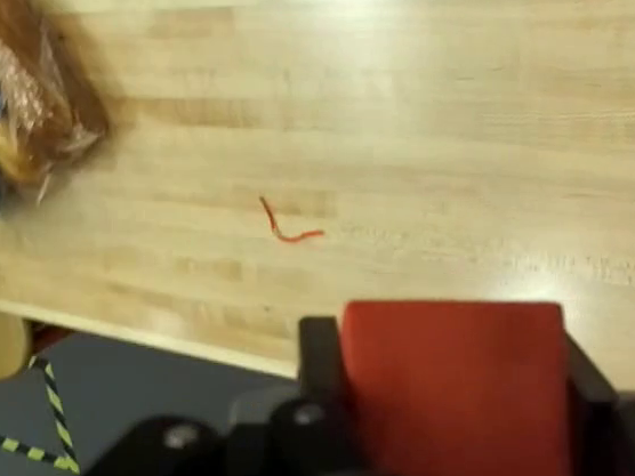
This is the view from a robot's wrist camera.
depth at pixel x=624, y=346 ... 63.5 cm
camera depth of pixel x=340, y=432 ... 12.0 cm
camera range to pixel x=420, y=290 ... 70.9 cm
depth to pixel x=441, y=348 ... 13.7 cm
estimated depth of pixel x=193, y=395 ... 203.7 cm
pixel x=88, y=272 depth ... 92.0 cm
pixel x=322, y=57 observed depth ... 67.8 cm
dist pixel x=441, y=348 to pixel x=624, y=346 ... 54.4 cm
